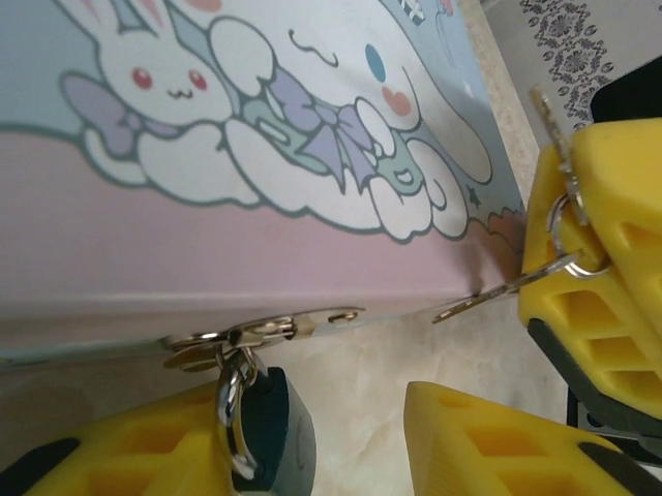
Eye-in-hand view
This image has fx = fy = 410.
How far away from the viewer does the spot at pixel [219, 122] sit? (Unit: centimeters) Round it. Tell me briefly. I'd say 4 cm.
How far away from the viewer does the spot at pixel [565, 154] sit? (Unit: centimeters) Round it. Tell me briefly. I'd say 7 cm.
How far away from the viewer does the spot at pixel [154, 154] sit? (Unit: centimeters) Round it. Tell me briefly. I'd say 4 cm.
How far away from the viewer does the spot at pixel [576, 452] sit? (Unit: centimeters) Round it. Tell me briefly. I'd say 6 cm.
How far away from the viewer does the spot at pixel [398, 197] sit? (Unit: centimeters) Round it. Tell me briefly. I'd say 7 cm.
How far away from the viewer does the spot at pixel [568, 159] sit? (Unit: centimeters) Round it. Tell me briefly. I'd say 7 cm.
